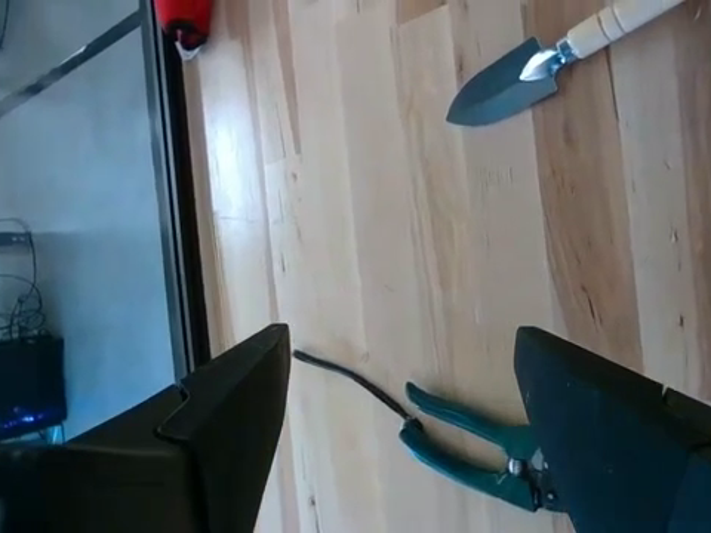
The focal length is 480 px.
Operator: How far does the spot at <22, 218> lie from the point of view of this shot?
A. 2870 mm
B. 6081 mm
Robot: A.
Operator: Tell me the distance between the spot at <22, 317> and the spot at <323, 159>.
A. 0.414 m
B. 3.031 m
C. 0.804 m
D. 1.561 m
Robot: B.
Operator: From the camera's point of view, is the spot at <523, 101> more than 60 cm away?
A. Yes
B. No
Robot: B.
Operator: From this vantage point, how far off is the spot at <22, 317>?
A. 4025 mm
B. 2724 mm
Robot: B.
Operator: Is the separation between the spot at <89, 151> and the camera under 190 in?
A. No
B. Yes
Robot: B.
